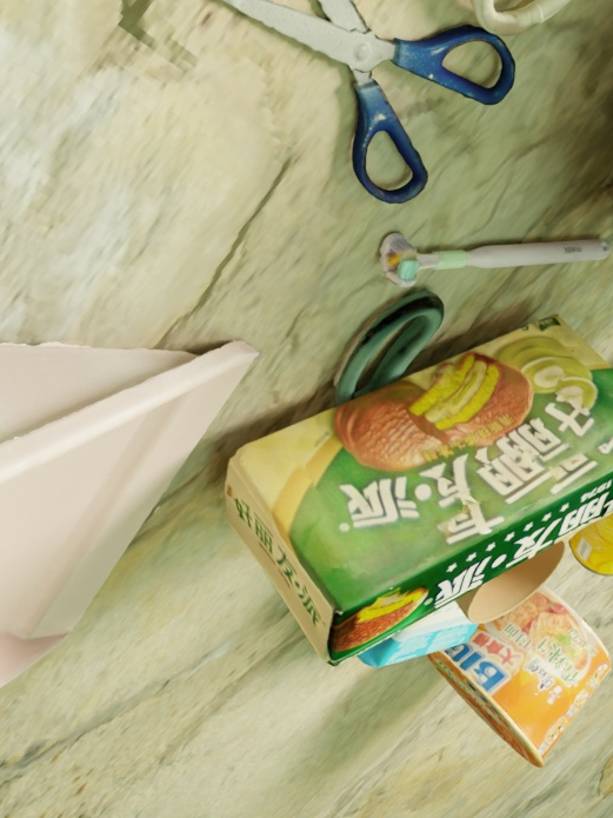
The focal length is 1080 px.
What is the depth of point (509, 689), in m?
0.919
